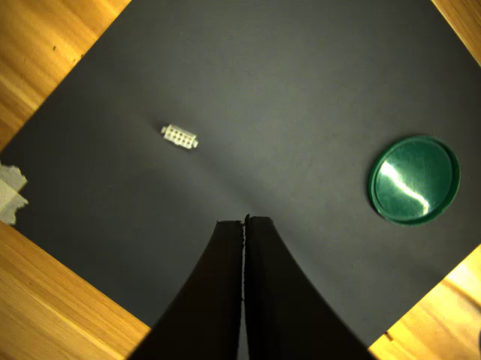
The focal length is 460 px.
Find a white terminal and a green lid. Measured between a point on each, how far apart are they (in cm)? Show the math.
White terminal: pixel (173, 134), depth ≈ 32.8 cm
Green lid: pixel (415, 176), depth ≈ 35.3 cm
Difference in the image plane ≈ 18.5 cm
Depth difference = 35.3 - 32.8 = 2.5 cm
Total distance = sqrt(difference in the image plane^2 + depth difference^2) = sqrt(18.5^2 + 2.5^2) = 18.7 cm
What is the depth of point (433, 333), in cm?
38.2
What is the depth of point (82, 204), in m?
0.34
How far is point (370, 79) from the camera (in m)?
0.35
